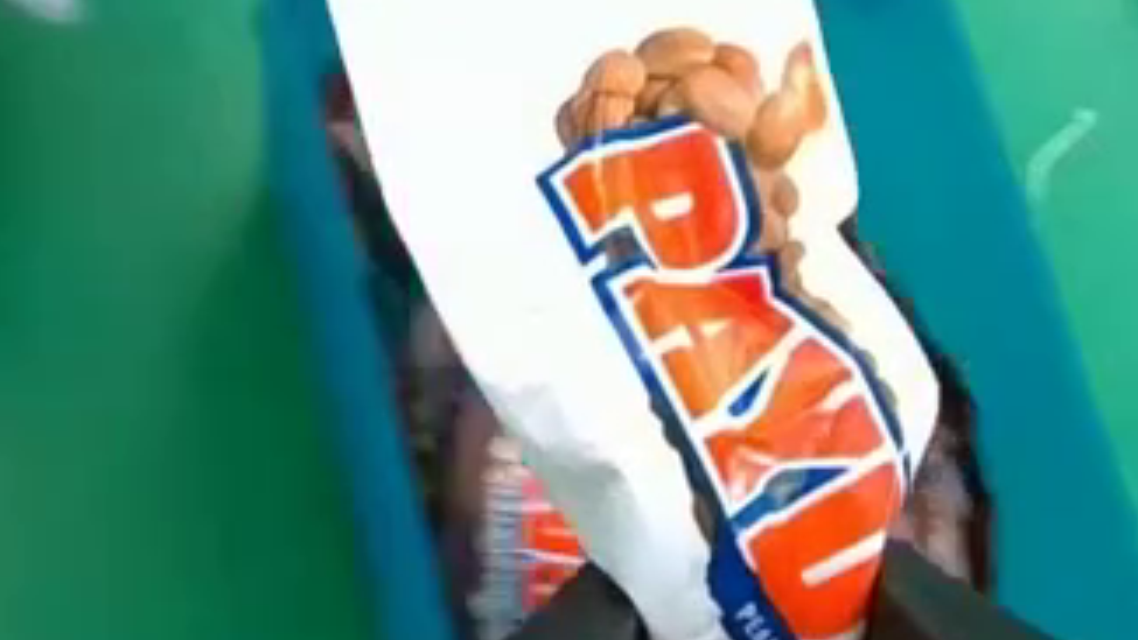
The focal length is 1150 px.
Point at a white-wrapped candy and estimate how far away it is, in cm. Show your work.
Pixel: (590, 57)
Edge pixels: (542, 474), (922, 353)
Span in pixels = sqrt((922 - 542)^2 + (474 - 353)^2) = 399 px
Physical span ≈ 3.5 cm
Depth = focal length * physical span / span in pixels = 1150 * 3.5 / 399 = 10.1 cm
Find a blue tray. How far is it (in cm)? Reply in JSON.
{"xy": [940, 197], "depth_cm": 22.5}
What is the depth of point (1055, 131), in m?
0.323
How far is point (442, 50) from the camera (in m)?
0.102
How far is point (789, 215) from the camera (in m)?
0.099
